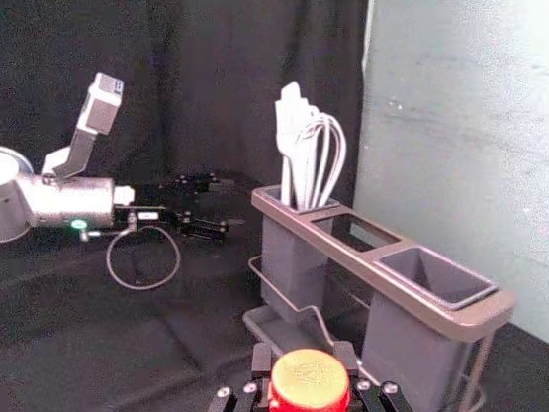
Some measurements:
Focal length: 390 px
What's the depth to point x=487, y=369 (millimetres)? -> It's about 397 mm away.
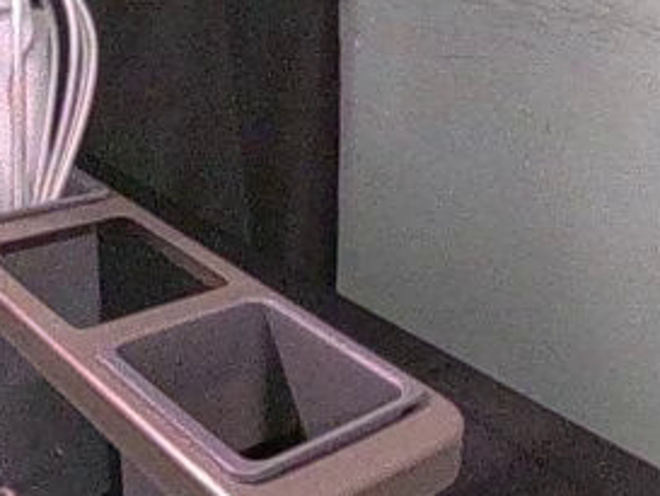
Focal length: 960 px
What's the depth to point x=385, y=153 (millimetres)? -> It's about 983 mm away.
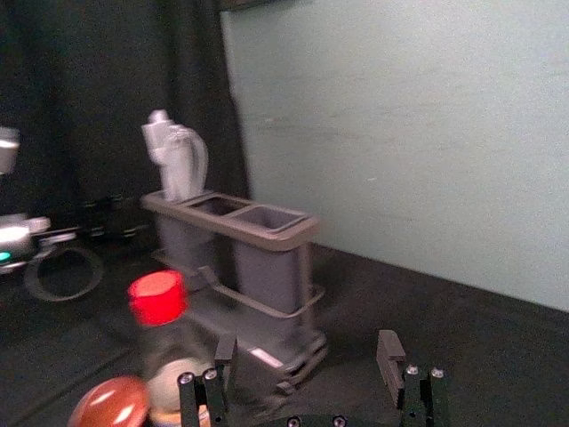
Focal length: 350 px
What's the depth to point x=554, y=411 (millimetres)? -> It's about 316 mm away.
